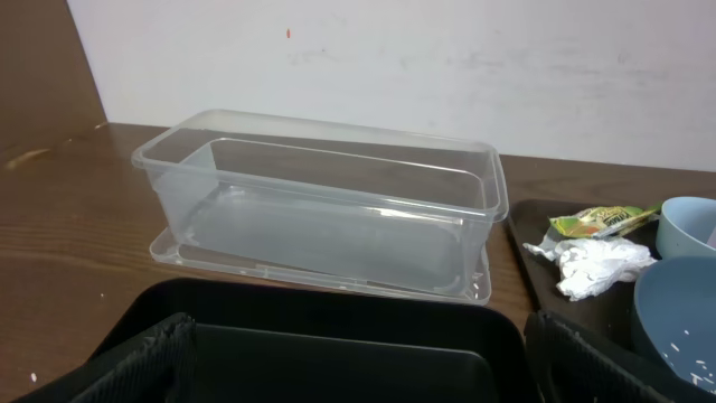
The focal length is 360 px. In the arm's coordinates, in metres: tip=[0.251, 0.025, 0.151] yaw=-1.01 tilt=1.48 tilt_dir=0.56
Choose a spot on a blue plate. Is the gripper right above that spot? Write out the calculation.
Blue plate: at (675, 292)
Spot straight below the gripper: below the image
Gap right in the image ≈ 0.274 m
Gap up in the image ≈ 0.158 m
Image right, in the arm's axes = (cos(yaw), sin(yaw)) = (cos(-1.01), sin(-1.01)) = (0.532, -0.847)
Image up, in the arm's axes = (-sin(yaw), cos(yaw)) = (0.847, 0.532)
Move = gap right × image right + gap up × image up = 0.274 × (0.532, -0.847) + 0.158 × (0.847, 0.532) = (0.280, -0.148) m
Target = tip + move = (0.251, 0.025) + (0.280, -0.148) = (0.531, -0.123) m
Length of the move = √(0.280² + (-0.148)²) = 0.317 m
Lined up (within 0.02 m)? 0.317 ≥ 0.02, so no
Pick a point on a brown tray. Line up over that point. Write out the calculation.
Brown tray: at (600, 312)
Spot straight below the gripper: below the image
Gap right in the image ≈ 0.217 m
Gap up in the image ≈ 0.153 m
Image right, in the arm's axes = (cos(yaw), sin(yaw)) = (cos(-1.01), sin(-1.01)) = (0.532, -0.847)
Image up, in the arm's axes = (-sin(yaw), cos(yaw)) = (0.847, 0.532)
Move = gap right × image right + gap up × image up = 0.217 × (0.532, -0.847) + 0.153 × (0.847, 0.532) = (0.245, -0.102) m
Target = tip + move = (0.251, 0.025) + (0.245, -0.102) = (0.496, -0.077) m
Length of the move = √(0.245² + (-0.102)²) = 0.265 m
Lined up already (within 0.02 m)? 0.265 ≥ 0.02, so no
